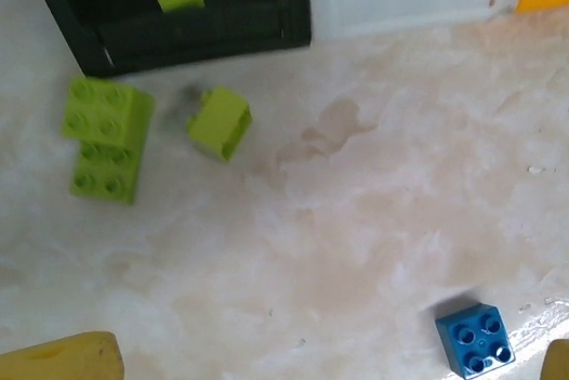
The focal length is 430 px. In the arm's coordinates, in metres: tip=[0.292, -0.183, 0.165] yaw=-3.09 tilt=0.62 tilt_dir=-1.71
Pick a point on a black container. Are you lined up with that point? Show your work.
Black container: at (196, 36)
Where the gripper would land if lowered vertically: (296, 302)
Gap right in the image ≈ -0.056 m
Gap up in the image ≈ 0.137 m
Image right, in the arm's axes = (cos(yaw), sin(yaw)) = (cos(-3.09), sin(-3.09)) = (-0.999, -0.052)
Image up, in the arm's axes = (-sin(yaw), cos(yaw)) = (0.052, -0.999)
Move = gap right * image right + gap up * image up = -0.056 * (-0.999, -0.052) + 0.137 * (0.052, -0.999) = (0.063, -0.134) m
Target = tip + move = (0.292, -0.183) + (0.063, -0.134) = (0.355, -0.317) m
Distance to move = sqrt(0.063^2 + (-0.134)^2) = 0.148 m
Lined up (within 0.02 m)? 0.148 >= 0.02, so no
